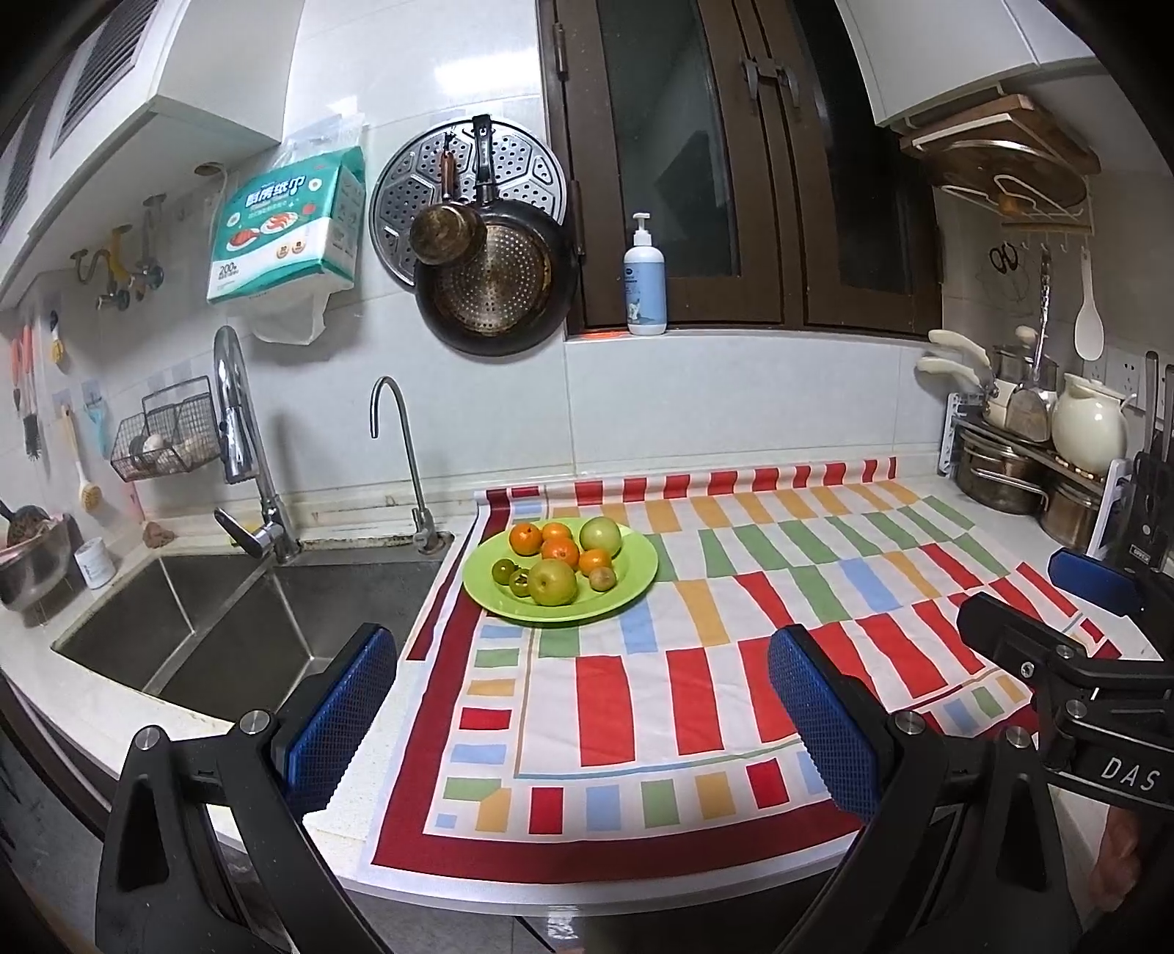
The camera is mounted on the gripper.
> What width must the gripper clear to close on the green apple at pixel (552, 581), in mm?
approx. 47 mm
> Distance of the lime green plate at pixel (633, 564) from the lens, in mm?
approx. 503 mm
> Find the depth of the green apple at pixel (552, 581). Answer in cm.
approx. 43.1 cm
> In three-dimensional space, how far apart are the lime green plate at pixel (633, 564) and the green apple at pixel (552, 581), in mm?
approx. 113 mm
